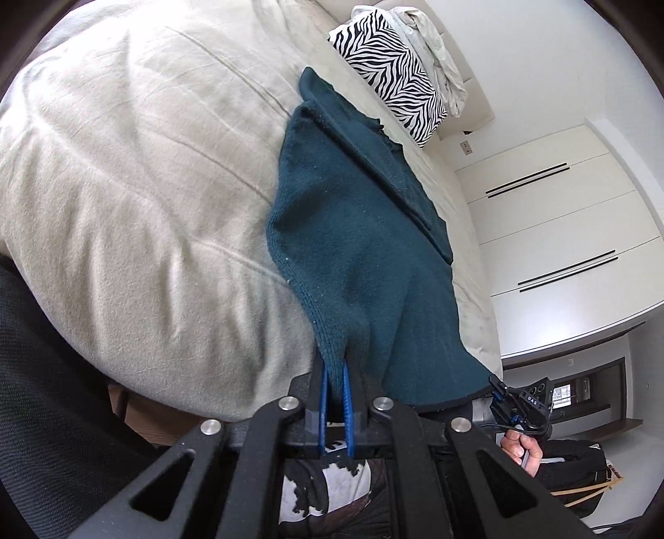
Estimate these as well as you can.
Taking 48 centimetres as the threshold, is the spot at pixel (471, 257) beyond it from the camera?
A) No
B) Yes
B)
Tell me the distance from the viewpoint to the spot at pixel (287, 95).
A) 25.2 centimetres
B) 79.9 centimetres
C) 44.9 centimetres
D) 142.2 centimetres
A)
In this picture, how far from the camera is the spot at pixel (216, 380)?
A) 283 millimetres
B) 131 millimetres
B)
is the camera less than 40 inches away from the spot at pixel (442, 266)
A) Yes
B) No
A)
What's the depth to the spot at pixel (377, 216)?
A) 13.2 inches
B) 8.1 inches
A)
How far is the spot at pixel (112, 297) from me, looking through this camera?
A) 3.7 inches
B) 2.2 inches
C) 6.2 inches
A)
